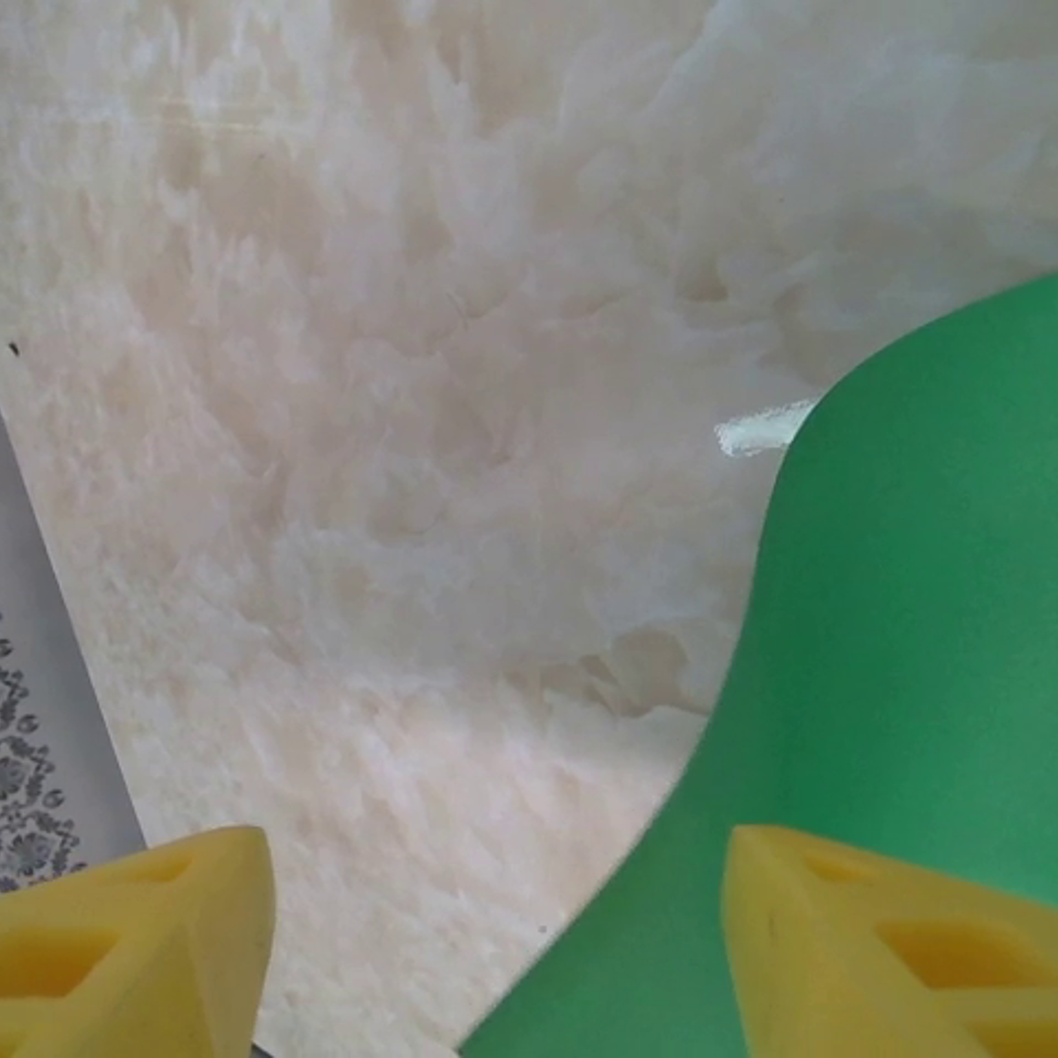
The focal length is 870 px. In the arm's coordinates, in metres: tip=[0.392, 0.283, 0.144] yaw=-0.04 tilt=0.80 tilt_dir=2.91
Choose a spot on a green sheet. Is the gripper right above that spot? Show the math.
Green sheet: at (962, 693)
Where the gripper would land: (921, 579)
Offset right in the picture ≈ 0.011 m
Offset up in the picture ≈ -0.022 m
Picture right, in the arm's axes = (cos(yaw), sin(yaw)) = (cos(-0.04), sin(-0.04)) = (0.999, -0.040)
Picture up, in the arm's axes = (-sin(yaw), cos(yaw)) = (0.040, 0.999)
Move = offset right · picture right + offset up · picture up = 0.011 · (0.999, -0.040) + (-0.022) · (0.040, 0.999) = (0.010, -0.022) m
Goal = tip + move = (0.392, 0.283) + (0.010, -0.022) = (0.402, 0.261) m
Length of the move = √(0.010² + (-0.022)²) = 0.024 m
Lined up (within 0.02 m)? 0.024 ≥ 0.02, so no
